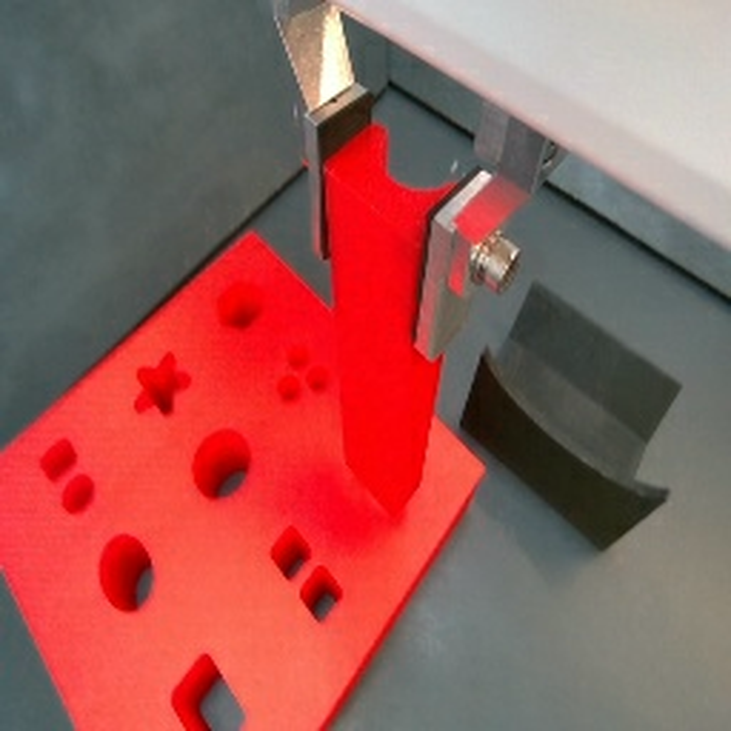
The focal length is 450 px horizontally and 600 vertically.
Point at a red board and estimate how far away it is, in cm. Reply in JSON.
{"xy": [127, 475], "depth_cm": 27.5}
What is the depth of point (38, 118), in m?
0.33
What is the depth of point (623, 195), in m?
0.41
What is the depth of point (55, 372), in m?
0.34
